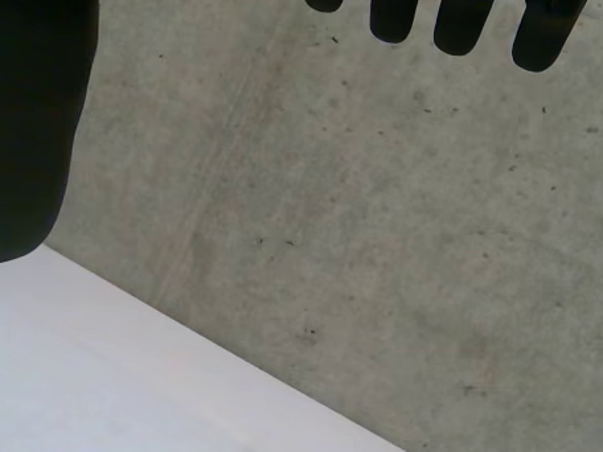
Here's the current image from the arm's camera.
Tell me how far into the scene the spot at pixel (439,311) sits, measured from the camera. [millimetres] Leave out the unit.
637
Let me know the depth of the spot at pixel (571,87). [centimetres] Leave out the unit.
59.0
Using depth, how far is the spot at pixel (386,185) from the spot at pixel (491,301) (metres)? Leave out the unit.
0.187
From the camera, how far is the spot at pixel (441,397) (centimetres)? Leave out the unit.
64.3
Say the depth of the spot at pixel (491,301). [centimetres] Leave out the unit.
62.3
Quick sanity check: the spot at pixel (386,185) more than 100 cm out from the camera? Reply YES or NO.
NO
